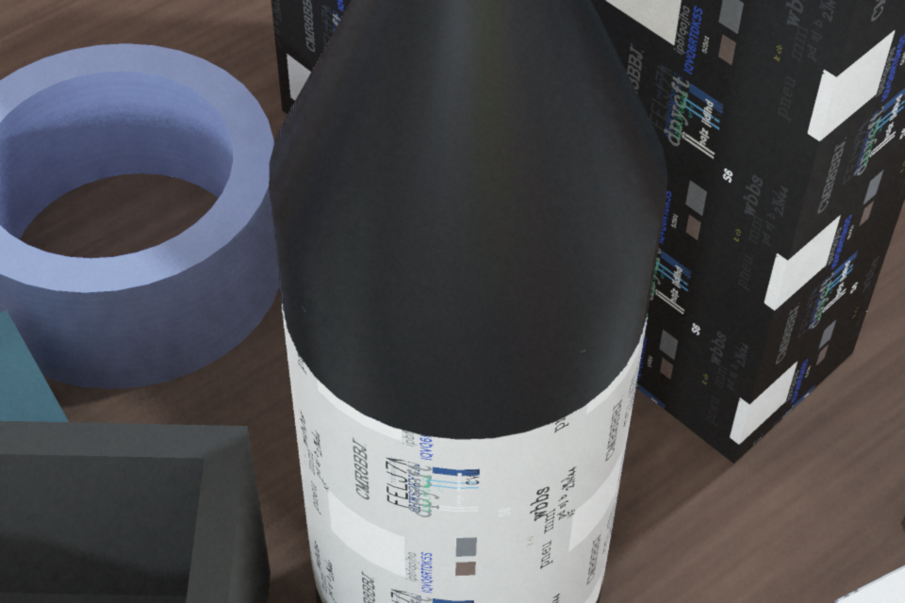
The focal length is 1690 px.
1. Looking from the camera, how much further away is point (733, 594) than point (593, 552)?
a) 8.0 centimetres
b) 2.8 centimetres
c) 3.9 centimetres
d) 5.6 centimetres
a
2. How far does the camera sit from point (335, 448)?
a) 16.1 centimetres
b) 75.9 centimetres
c) 35.0 centimetres
c
3. Measure point (81, 279) to point (199, 600), straight line.
a) 12.8 centimetres
b) 26.3 centimetres
a
4. Who's farther from the camera here, point (81, 279) or point (199, 600)?
a) point (199, 600)
b) point (81, 279)
b
